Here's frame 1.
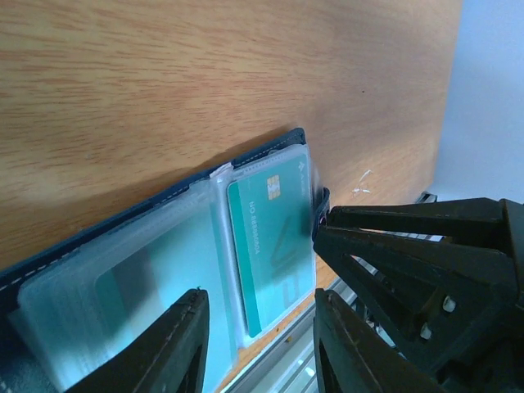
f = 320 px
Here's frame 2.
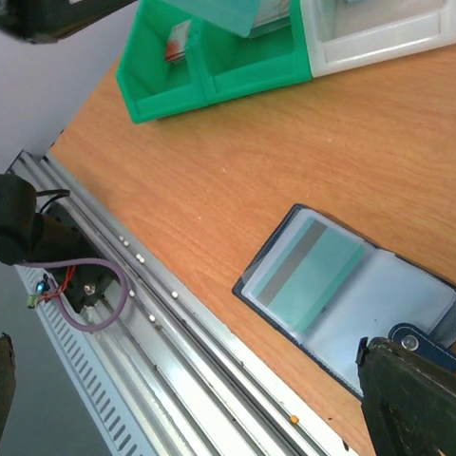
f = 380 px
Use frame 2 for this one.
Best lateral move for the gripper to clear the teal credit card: left.
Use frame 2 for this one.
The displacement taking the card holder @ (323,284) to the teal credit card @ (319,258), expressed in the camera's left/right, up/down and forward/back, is 0 cm left, 2 cm up and 1 cm forward.
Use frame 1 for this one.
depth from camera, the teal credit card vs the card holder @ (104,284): farther
